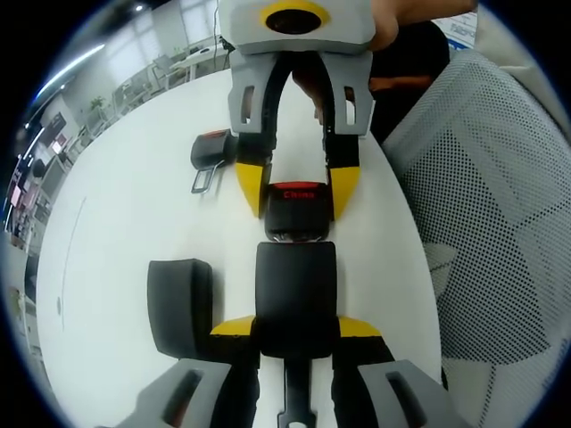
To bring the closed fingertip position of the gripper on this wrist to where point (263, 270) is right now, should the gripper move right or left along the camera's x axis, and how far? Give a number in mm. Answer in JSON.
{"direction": "left", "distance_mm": 21}

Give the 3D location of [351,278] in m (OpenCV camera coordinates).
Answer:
(0.044, 0.040, 0.136)

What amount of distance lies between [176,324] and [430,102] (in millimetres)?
306

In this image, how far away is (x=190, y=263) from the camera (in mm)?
118

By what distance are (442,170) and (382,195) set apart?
0.278 ft

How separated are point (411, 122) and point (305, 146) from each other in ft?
0.430

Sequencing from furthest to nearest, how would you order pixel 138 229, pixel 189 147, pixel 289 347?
1. pixel 189 147
2. pixel 138 229
3. pixel 289 347

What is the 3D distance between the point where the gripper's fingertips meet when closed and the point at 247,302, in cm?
4.0

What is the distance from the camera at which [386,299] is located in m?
0.127

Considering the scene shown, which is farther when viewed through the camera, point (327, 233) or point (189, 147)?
point (189, 147)

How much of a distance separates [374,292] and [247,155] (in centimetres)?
13.9

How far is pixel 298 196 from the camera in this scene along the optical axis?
140mm

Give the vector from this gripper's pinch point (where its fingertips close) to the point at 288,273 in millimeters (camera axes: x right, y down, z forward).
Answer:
(-6, -31, -9)

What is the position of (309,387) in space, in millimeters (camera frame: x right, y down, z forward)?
(11, 109, 93)

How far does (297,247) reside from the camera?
11.3cm

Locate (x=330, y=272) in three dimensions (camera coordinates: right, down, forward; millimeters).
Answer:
(22, 27, 106)

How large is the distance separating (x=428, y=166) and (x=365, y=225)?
116 mm

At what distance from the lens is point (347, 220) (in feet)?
0.520

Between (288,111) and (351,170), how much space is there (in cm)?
18.2

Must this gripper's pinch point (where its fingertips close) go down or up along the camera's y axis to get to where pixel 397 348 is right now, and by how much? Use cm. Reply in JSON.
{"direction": "down", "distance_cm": 3.6}

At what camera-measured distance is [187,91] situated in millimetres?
342

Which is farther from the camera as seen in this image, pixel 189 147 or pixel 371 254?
pixel 189 147

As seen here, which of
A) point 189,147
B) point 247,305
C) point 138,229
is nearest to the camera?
point 247,305

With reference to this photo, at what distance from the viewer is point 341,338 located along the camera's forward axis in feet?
0.256

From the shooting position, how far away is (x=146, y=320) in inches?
4.72

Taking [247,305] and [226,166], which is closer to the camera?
[247,305]

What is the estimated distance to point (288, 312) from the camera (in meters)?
0.098
